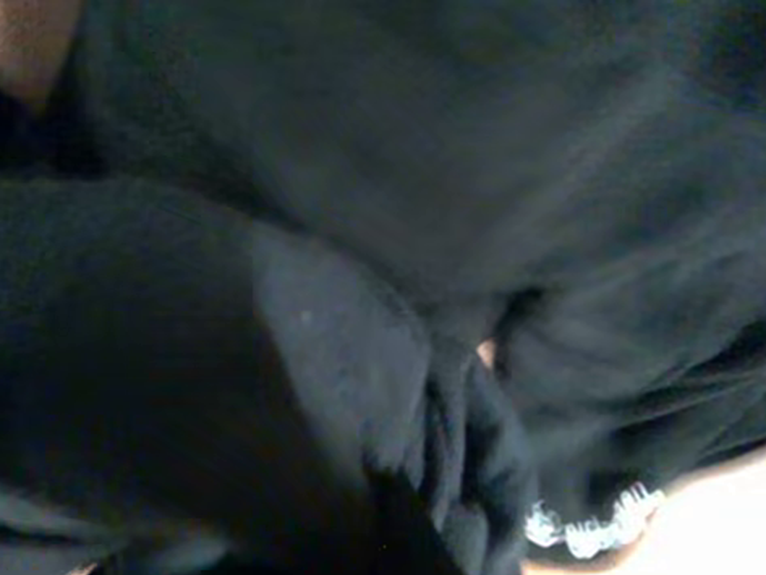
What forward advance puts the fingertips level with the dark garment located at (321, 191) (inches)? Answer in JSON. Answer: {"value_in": 3.4}
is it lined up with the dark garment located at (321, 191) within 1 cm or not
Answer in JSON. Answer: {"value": false}
